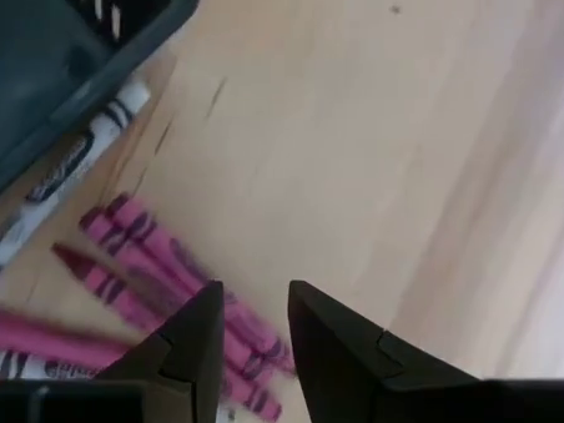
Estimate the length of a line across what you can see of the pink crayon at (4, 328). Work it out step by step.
Physical size ≈ 1.1 cm
Edge pixels: (0, 348), (9, 313)
Size in the image = √((9 − 0)² + (348 − 313)²) = 36 px
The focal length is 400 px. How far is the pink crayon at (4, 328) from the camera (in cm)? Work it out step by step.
Distance from the camera = focal length × physical size / size in the image = 400 × 1.1 / 36 = 12.2 cm
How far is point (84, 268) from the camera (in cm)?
12.7
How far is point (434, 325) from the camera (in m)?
0.15
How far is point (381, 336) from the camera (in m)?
0.07
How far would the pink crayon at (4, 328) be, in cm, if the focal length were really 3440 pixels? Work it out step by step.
Distance from the camera = focal length × physical size / size in the image = 3440 × 1.1 / 36 = 105.1 cm
